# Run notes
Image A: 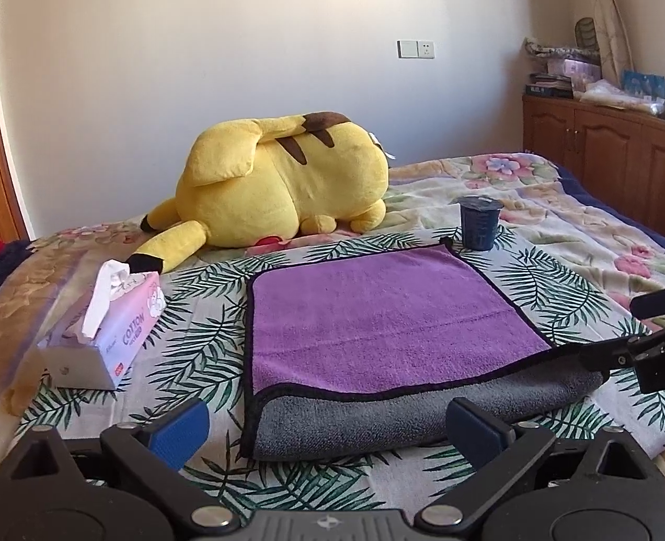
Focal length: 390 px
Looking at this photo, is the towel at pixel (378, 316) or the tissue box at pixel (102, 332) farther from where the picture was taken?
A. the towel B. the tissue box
A
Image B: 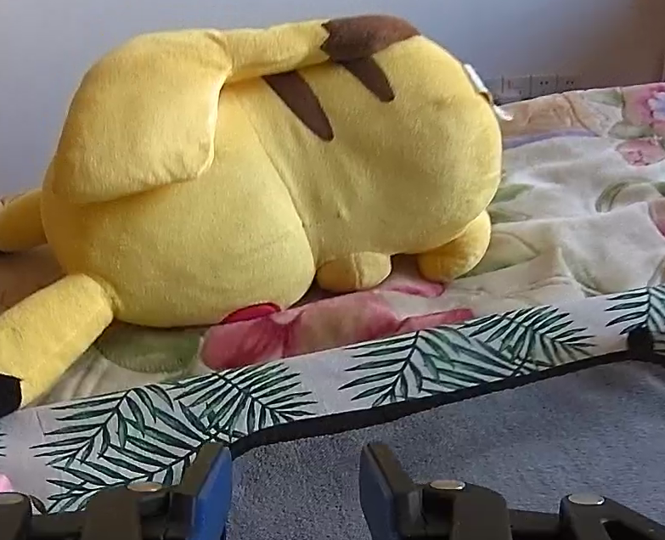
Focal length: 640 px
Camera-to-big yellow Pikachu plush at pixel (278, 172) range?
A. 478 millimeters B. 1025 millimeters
A
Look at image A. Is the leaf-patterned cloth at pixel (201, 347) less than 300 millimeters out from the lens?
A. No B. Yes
A
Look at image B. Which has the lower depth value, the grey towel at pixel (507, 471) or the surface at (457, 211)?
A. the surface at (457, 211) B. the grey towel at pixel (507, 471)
B
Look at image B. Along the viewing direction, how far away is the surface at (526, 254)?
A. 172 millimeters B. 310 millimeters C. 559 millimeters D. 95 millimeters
C
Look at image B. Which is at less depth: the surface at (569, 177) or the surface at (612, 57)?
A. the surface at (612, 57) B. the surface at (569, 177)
B
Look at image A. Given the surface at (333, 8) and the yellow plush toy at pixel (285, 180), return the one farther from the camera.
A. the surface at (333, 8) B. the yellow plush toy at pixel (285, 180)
A
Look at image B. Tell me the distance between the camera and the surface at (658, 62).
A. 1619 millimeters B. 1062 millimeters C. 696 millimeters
A
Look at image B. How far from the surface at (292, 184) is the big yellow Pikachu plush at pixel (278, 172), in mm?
14 millimeters
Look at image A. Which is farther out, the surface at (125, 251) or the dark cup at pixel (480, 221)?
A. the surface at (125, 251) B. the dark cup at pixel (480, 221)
A
